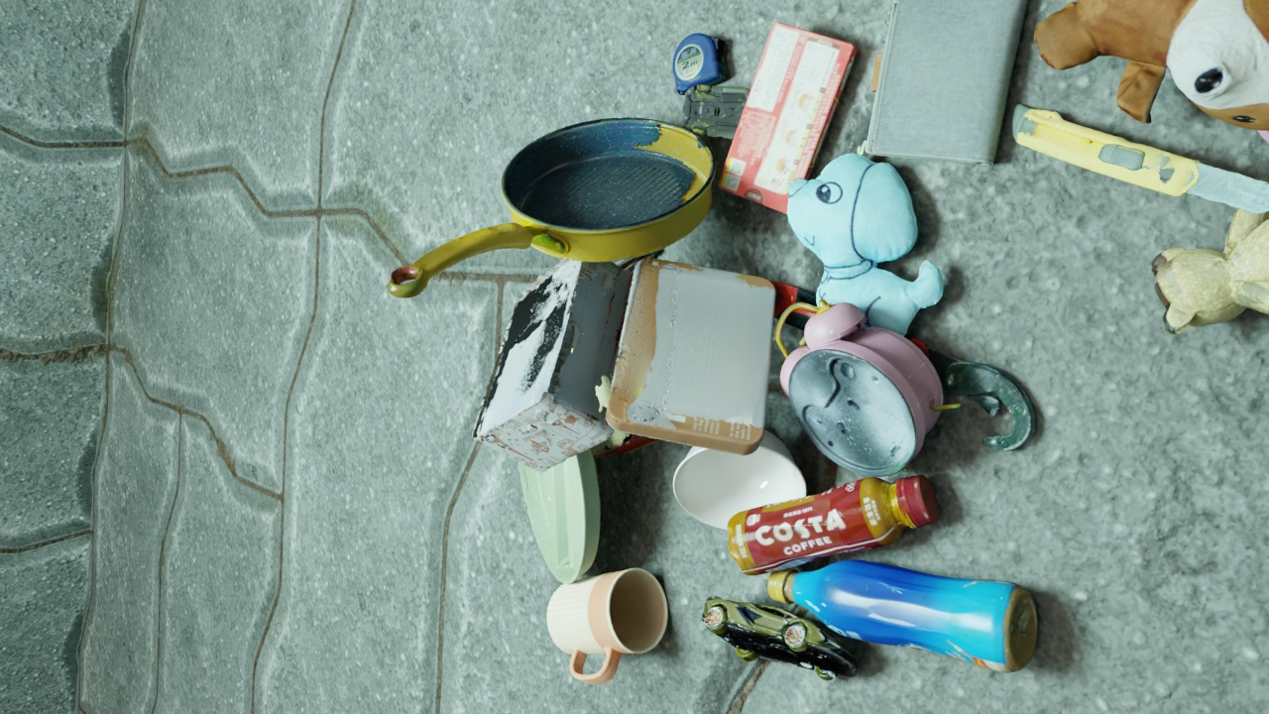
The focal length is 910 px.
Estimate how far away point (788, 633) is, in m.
0.793
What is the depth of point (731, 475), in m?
0.799
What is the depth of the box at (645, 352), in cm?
81.0
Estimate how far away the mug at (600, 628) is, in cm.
94.6
